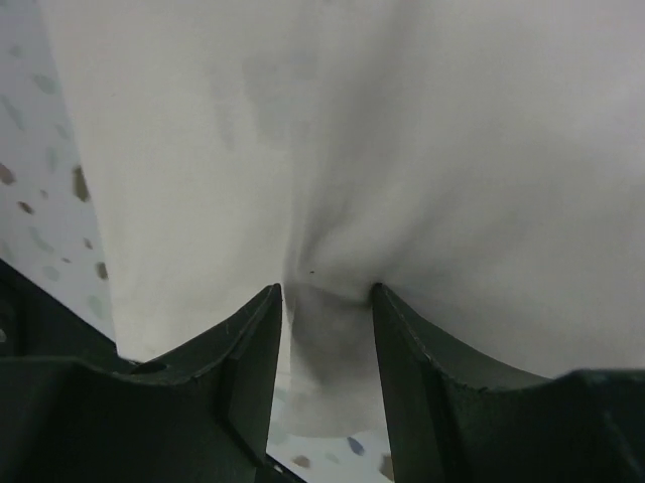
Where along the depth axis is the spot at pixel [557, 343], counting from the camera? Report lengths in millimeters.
134 millimeters
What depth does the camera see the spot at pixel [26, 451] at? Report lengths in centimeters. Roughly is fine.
3 centimeters
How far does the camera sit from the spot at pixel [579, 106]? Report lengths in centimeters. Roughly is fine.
11 centimeters
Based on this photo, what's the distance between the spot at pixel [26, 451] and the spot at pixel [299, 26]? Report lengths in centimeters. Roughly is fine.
13 centimeters
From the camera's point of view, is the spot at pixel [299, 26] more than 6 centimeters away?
yep
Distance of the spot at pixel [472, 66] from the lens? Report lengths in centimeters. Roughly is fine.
11 centimeters
